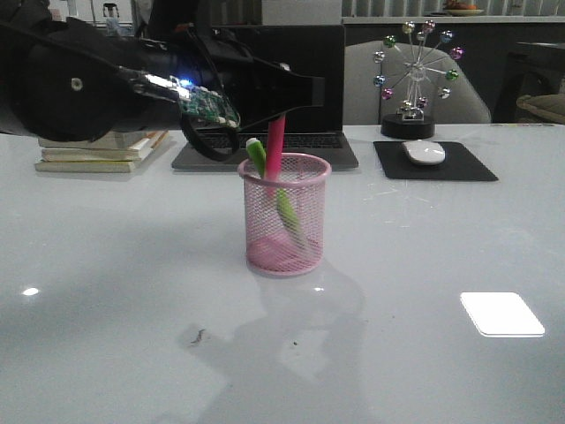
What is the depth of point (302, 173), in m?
0.458
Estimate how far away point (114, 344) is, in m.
0.341
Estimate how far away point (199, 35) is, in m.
0.283
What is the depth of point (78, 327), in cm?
35.9
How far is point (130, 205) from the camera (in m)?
0.589
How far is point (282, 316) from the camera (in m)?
0.373
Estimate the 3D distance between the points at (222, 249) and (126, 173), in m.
0.299
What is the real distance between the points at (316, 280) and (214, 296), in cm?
9.9
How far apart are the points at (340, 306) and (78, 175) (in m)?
0.513
